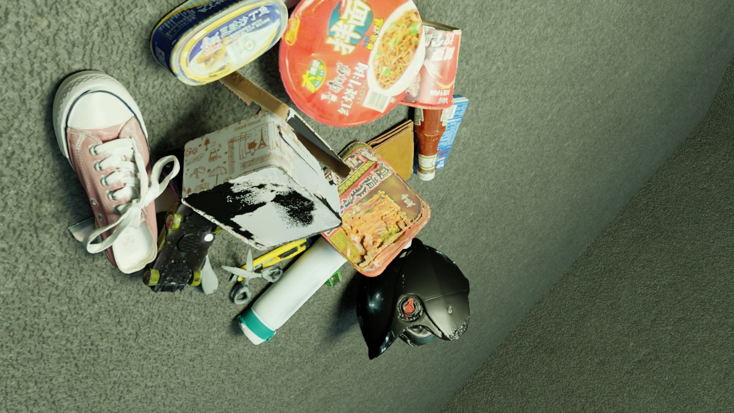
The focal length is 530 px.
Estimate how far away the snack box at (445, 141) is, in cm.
102.9
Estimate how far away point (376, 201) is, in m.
0.849
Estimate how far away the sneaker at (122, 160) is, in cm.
56.8
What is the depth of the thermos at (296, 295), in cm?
95.1
